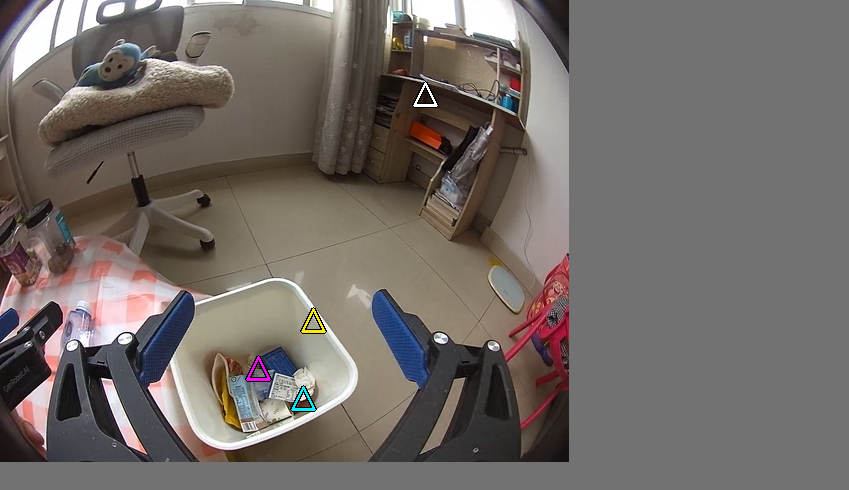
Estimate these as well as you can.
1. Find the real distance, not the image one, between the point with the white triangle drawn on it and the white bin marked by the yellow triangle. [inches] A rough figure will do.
Approximately 60 inches
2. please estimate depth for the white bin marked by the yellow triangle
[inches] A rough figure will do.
Approximately 12 inches
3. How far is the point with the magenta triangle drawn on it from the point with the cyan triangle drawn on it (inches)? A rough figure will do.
Approximately 6 inches
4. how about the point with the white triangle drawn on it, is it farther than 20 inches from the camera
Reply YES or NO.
YES
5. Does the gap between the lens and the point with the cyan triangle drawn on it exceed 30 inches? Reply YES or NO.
NO
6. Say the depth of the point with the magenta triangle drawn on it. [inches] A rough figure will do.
Approximately 17 inches
